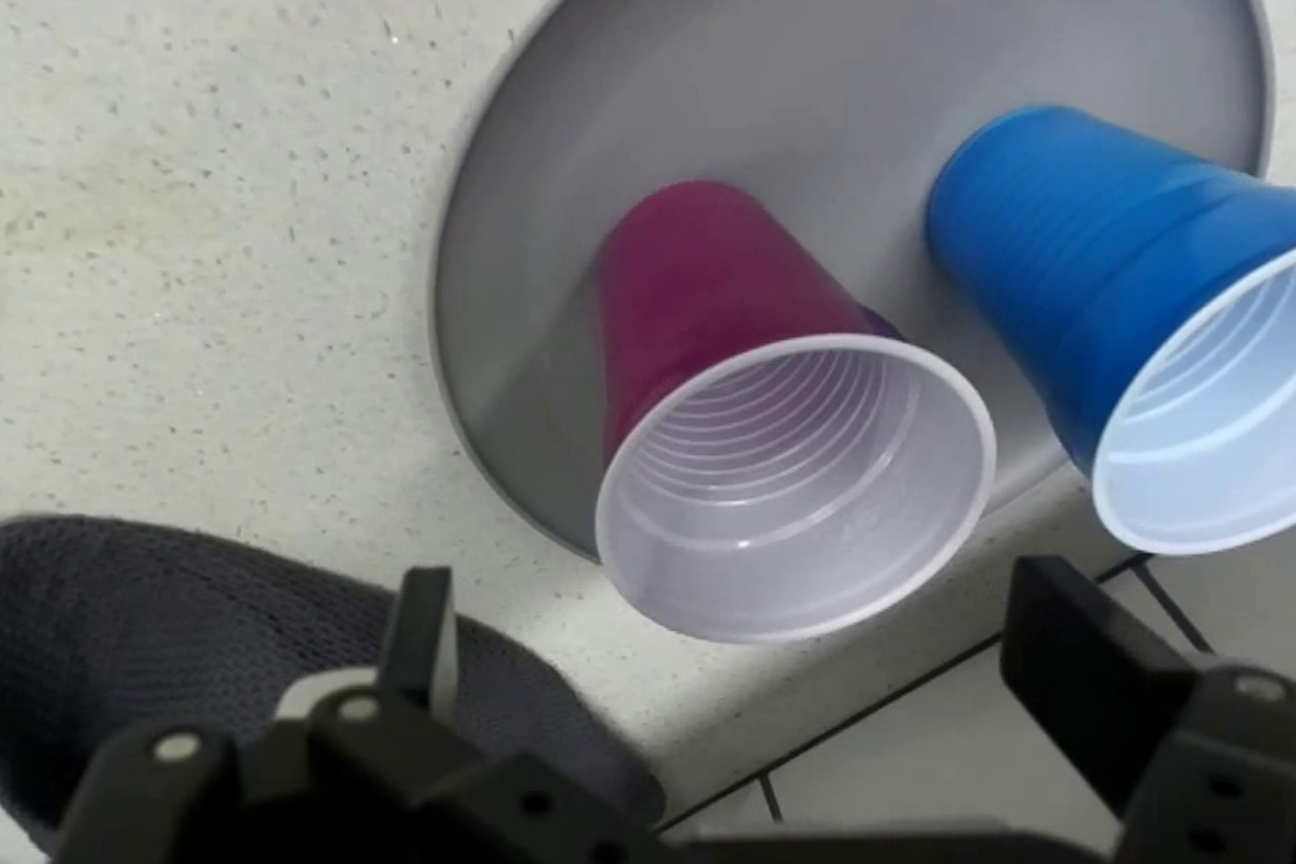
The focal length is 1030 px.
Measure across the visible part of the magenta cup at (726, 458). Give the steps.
Real span ≈ 8.4 cm
Edge pixels: (617, 587), (858, 303)
Span in the image = √((858 - 617)² + (587 - 303)²) = 372 px
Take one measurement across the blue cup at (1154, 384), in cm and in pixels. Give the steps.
Real span ≈ 8.9 cm
Edge pixels: (1109, 527), (1224, 168)
Span in the image = √((1224 - 1109)² + (527 - 168)²) = 377 px
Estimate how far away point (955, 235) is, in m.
0.307
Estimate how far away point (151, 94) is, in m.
0.275
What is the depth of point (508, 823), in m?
0.087
